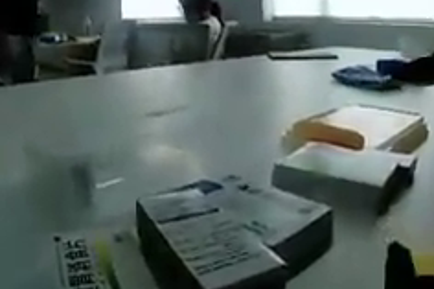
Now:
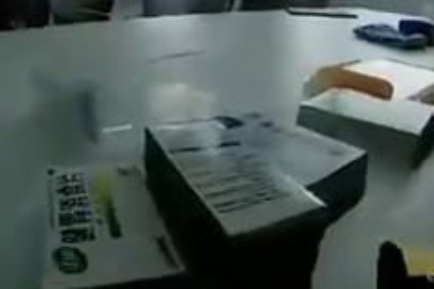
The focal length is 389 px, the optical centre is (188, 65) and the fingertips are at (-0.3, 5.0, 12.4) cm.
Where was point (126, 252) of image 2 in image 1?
out of view
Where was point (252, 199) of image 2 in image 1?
[225, 262]
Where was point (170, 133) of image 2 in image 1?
[157, 204]
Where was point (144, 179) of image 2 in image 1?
[137, 244]
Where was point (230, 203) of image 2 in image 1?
[207, 265]
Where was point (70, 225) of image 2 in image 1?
[78, 285]
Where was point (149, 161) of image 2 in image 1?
[141, 229]
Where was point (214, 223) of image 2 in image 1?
[195, 282]
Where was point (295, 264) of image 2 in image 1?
out of view
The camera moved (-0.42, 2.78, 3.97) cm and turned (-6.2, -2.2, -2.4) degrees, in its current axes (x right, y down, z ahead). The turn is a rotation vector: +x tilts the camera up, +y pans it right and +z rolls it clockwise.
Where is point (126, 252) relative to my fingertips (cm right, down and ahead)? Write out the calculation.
Same point in image 1: out of view, so can't triangulate
Estimated depth ≈ 15.8 cm
Right of the camera ≈ -2.8 cm
Down from the camera ≈ 8.3 cm
From the fingertips = (right, down, depth) - fingertips = (-2.8, 8.3, 15.8) - (-0.3, 5.0, 12.4) = (-2.5, 3.3, 3.4) cm
Between the fingers? no
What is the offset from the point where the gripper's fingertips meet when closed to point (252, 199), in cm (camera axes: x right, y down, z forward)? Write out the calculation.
Same point in image 1: (225, 262)
Lens distortion: large, but it mostly cancels out here
With the camera's turn undone = (225, 262) rotated by (6.2, 2.2, 2.4) degrees = (231, 214)
Parallax in x = 231 - 252 = -21 px
Pixels from centre = 231 - 188 = 43 px
Depth = (focal length · move right - pixels from centre · move ahead) / parallax = (389 · (-0.42) - 43 · 3.97) / (-21) = (-163.38 - 170.71) / (-21) = -334.09 / (-21) = 15.9 cm
Right of the camera ≈ 2.8 cm
Down from the camera ≈ 5.8 cm
From the fingertips = (right, down, depth) - fingertips = (2.8, 5.8, 15.9) - (-0.3, 5.0, 12.4) = (3.1, 0.8, 3.5) cm
Between the fingers? no
